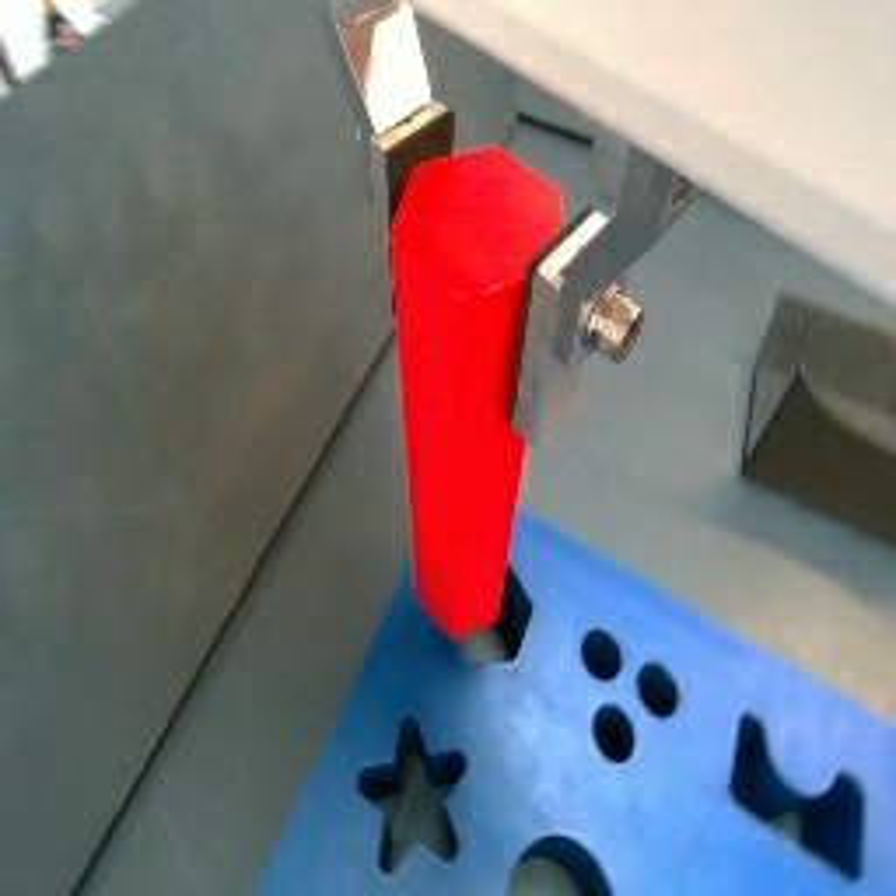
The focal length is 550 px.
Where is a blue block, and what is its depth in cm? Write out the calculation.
Position in the image: (631, 743)
Opposite edges: (348, 705), (855, 705)
Apparent size = 855 - 348 = 507 px
Actual size ≈ 22.4 cm
Distance from the camera = focal length × actual size / apparent size = 550 × 22.4 / 507 = 24.3 cm
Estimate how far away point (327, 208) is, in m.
0.371
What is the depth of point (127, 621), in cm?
27.0
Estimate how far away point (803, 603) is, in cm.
31.5
